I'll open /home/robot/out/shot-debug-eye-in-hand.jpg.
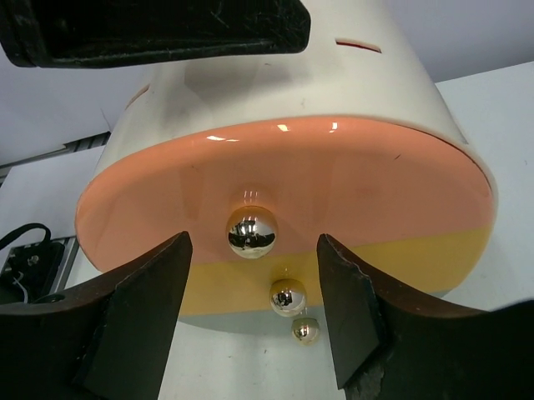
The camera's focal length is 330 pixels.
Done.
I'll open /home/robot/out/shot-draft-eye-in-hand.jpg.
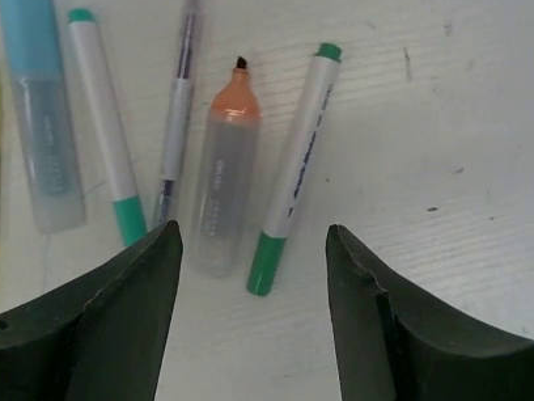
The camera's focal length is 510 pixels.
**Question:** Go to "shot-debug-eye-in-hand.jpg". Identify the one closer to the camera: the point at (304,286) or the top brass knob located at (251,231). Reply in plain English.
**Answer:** The point at (304,286) and the top brass knob located at (251,231) differ in depth, and the closer of them is the top brass knob located at (251,231).

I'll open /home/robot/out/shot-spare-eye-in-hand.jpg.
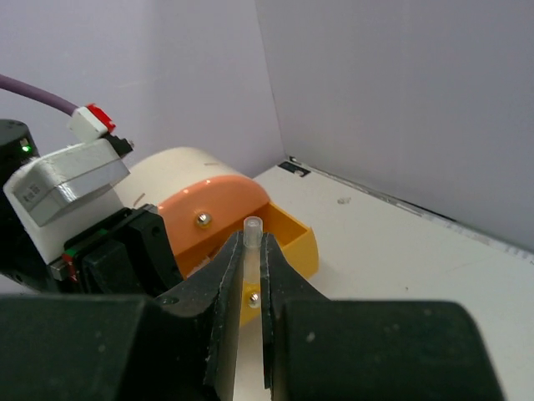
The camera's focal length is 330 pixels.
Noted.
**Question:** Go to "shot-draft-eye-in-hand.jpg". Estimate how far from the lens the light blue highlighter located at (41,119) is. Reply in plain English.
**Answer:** The distance from the camera to the light blue highlighter located at (41,119) is 24.1 cm.

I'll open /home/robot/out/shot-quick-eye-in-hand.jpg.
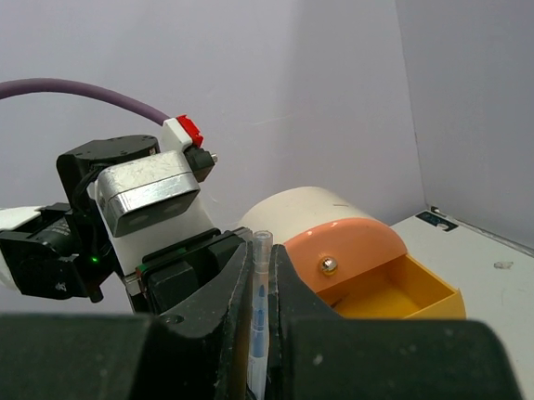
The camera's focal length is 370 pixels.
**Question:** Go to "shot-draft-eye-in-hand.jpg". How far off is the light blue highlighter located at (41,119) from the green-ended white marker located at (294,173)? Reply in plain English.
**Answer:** A straight line from the green-ended white marker located at (294,173) to the light blue highlighter located at (41,119) would be 12.3 cm long.

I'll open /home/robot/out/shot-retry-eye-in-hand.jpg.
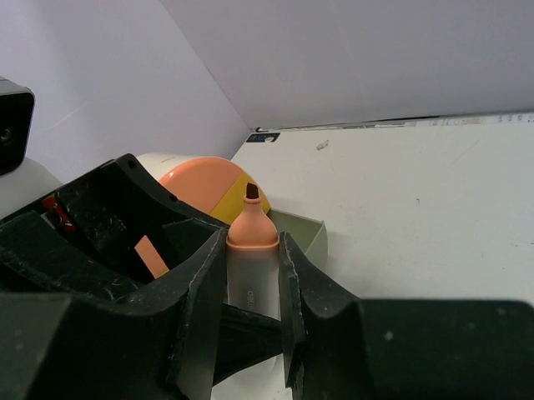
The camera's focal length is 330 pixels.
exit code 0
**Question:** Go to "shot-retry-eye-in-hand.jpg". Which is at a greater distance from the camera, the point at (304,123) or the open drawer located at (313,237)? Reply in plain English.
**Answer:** Checking the point at (304,123) against the open drawer located at (313,237), the farther from the camera turns out to be the point at (304,123).

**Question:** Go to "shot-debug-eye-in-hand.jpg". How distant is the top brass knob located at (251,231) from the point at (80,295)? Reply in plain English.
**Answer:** The distance of the point at (80,295) from the top brass knob located at (251,231) is about 7.0 cm.

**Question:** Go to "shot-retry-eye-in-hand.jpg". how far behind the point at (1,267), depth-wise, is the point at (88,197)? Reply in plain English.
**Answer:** Along the viewing axis, the point at (88,197) lies beyond the point at (1,267) by 6.1 cm.

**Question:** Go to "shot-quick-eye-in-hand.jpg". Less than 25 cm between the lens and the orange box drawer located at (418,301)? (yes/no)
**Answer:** no

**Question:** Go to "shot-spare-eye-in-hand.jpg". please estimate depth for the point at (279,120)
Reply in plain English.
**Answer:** The picture puts the point at (279,120) at a depth of 93.2 cm.

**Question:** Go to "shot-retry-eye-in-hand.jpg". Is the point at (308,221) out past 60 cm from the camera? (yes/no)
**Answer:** no

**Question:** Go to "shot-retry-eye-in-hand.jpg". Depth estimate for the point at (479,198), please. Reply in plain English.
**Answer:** The point at (479,198) is at a depth of 44.3 cm.

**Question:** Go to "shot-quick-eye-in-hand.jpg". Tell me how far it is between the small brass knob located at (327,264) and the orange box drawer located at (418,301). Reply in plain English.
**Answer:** The real-world distance between the small brass knob located at (327,264) and the orange box drawer located at (418,301) is approximately 14.2 cm.

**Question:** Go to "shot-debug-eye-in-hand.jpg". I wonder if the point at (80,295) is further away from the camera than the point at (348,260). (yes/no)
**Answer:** no

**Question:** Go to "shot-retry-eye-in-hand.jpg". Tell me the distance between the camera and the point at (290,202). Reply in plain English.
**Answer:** In camera coordinates, the point at (290,202) has a depth of 63.6 cm.

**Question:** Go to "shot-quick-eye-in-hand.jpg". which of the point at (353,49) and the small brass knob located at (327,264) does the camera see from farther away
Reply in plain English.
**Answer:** As for the point at (353,49) and the small brass knob located at (327,264), the farther away is the point at (353,49).

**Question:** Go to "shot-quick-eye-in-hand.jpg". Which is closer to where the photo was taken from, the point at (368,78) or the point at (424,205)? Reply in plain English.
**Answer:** Of the point at (368,78) and the point at (424,205), the camera is closer to the point at (368,78).

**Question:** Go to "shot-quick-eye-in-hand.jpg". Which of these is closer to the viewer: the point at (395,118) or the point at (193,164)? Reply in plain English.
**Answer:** Of the point at (395,118) and the point at (193,164), the one in front from the camera's view is the point at (193,164).

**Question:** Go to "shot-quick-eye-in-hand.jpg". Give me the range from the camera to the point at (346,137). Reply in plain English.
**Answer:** In camera coordinates, the point at (346,137) has a depth of 80.9 cm.

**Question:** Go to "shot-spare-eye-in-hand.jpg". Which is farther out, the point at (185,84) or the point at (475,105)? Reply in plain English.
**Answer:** Between the point at (185,84) and the point at (475,105), the one lying at greater depth is the point at (185,84).

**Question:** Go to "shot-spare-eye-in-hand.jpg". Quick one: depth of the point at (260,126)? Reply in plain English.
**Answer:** The point at (260,126) sits 90.8 cm from the camera.

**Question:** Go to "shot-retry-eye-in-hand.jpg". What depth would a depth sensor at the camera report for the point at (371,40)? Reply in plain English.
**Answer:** The point at (371,40) appears at a camera distance of 55.9 cm.

